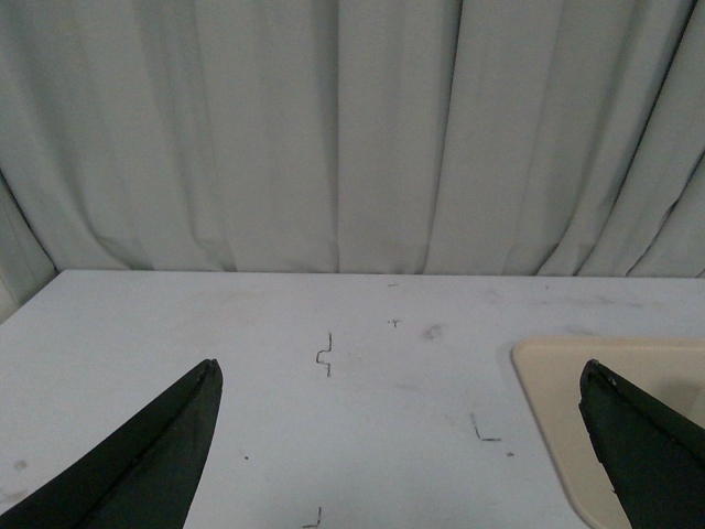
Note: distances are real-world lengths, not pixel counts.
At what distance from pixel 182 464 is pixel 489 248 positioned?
1.808 feet

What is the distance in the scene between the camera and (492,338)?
50.6 cm

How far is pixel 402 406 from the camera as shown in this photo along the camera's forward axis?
42.0 cm

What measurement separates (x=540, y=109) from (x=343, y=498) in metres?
0.434

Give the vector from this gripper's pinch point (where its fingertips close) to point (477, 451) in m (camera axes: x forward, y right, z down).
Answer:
(0.275, 0.099, 0.134)

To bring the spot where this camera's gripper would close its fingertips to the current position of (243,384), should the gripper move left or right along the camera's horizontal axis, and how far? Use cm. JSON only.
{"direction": "left", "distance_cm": 11.8}

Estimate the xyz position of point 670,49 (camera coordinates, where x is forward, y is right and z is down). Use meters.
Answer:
(0.445, 0.325, -0.226)

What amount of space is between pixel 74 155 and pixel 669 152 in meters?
0.689

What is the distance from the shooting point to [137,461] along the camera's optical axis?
6.8cm

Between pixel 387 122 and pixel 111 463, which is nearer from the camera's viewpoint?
pixel 111 463

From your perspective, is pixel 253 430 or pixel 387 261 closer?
pixel 253 430

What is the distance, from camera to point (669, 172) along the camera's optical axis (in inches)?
19.85

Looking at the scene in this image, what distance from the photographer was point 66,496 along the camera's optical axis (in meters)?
0.061

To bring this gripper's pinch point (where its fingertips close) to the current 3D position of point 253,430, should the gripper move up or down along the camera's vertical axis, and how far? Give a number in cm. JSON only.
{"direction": "down", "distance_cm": 12.2}

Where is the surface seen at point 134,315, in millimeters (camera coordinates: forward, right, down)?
(545, -271, 56)

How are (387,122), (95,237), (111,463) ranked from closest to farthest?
1. (111,463)
2. (387,122)
3. (95,237)

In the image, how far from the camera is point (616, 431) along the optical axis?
87 millimetres

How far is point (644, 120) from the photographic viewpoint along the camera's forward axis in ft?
1.595

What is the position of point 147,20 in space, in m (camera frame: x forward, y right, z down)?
(0.426, -0.200, -0.245)

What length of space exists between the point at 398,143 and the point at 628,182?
28.3 cm

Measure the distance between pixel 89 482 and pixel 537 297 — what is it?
0.589 meters

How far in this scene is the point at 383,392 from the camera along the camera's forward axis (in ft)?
1.429

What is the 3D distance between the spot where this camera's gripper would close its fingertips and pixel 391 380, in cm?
36.0

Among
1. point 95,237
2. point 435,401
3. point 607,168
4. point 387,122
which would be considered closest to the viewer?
point 435,401

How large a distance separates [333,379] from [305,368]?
0.112 ft

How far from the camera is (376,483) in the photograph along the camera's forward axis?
0.351 meters

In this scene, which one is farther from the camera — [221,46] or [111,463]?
[221,46]
